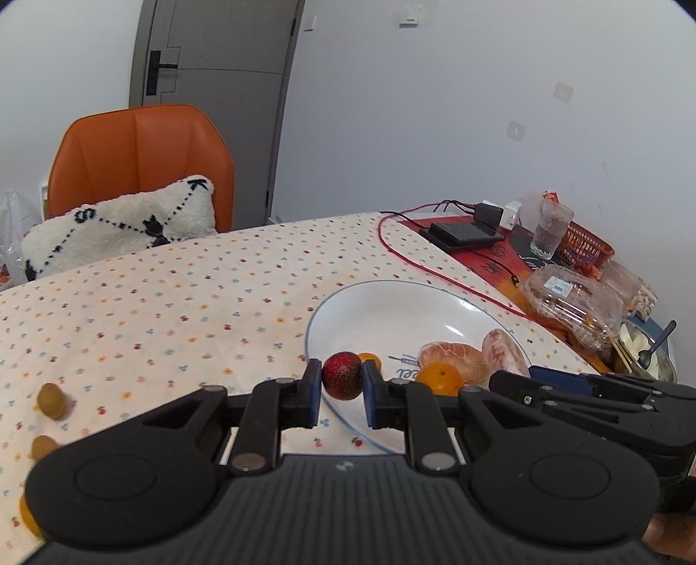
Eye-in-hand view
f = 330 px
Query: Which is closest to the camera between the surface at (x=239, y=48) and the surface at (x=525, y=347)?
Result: the surface at (x=525, y=347)
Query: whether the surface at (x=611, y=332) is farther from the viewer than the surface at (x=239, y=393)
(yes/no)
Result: Yes
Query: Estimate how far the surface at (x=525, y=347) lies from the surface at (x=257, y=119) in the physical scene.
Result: Somewhere around 1803 millimeters.
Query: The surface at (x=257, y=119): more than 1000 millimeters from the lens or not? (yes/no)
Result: Yes
